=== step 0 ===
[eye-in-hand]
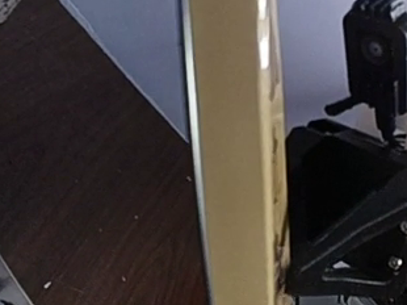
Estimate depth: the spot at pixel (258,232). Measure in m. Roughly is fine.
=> 0.07 m
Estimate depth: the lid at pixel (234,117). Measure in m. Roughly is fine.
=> 0.07 m
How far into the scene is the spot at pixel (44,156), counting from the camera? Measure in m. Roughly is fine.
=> 0.46 m
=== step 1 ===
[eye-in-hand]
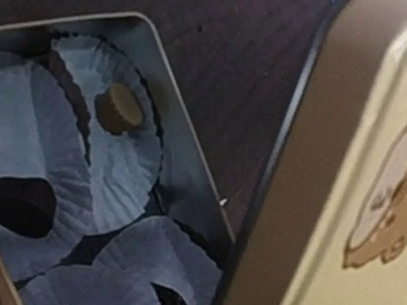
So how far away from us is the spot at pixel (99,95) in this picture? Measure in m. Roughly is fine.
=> 0.23 m
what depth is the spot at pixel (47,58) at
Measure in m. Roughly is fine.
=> 0.20 m
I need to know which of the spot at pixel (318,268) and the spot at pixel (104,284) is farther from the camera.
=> the spot at pixel (104,284)
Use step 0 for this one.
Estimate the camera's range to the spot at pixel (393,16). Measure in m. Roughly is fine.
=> 0.17 m
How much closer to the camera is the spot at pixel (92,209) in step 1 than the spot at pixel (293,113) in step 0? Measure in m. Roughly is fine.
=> 0.51 m
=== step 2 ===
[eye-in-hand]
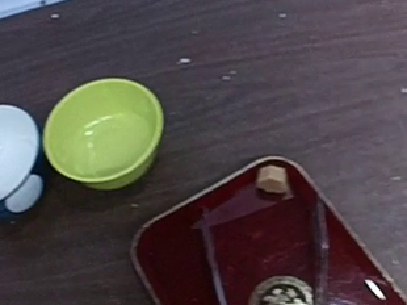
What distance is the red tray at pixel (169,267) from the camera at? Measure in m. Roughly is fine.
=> 0.37 m
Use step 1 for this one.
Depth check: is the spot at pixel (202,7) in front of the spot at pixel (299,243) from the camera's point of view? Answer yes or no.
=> no
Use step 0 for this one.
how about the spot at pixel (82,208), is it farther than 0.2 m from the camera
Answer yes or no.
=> yes
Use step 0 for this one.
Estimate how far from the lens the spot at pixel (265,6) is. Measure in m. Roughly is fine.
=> 0.06 m
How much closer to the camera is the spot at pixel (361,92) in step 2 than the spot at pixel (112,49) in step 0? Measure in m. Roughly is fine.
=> 0.27 m
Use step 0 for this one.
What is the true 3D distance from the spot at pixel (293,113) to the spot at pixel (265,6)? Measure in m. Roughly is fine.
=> 0.66 m
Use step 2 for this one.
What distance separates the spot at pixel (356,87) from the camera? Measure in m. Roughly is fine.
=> 0.46 m
